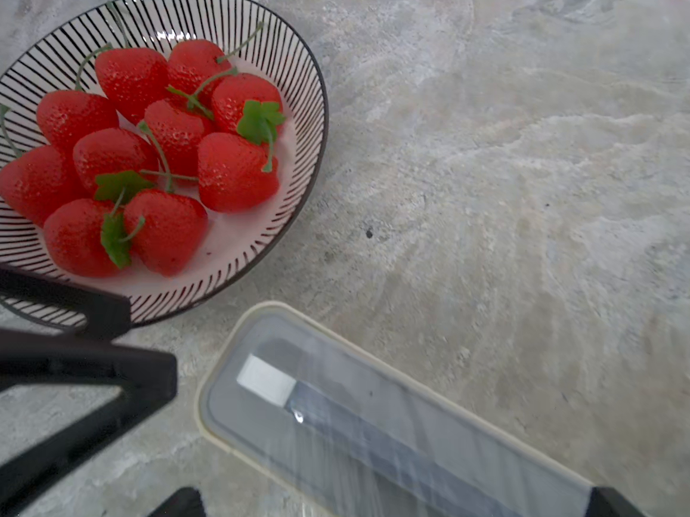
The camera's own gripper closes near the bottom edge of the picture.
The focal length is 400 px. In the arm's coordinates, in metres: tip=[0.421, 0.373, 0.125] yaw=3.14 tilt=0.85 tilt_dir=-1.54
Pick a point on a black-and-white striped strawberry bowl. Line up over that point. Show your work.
Black-and-white striped strawberry bowl: pixel (171, 16)
Where the gripper would land: (414, 483)
Gap right in the image ≈ -0.156 m
Gap up in the image ≈ 0.256 m
Image right, in the arm's axes = (cos(yaw), sin(yaw)) = (cos(3.14), sin(3.14)) = (-1.000, 0.002)
Image up, in the arm's axes = (-sin(yaw), cos(yaw)) = (-0.002, -1.000)
Move = gap right × image right + gap up × image up = -0.156 × (-1.000, 0.002) + 0.256 × (-0.002, -1.000) = (0.155, -0.256) m
Goal = tip + move = (0.421, 0.373) + (0.155, -0.256) = (0.576, 0.117) m
Distance to move = √(0.155² + (-0.256)²) = 0.299 m
Lined up already (within 0.02 m)? 0.299 ≥ 0.02, so no
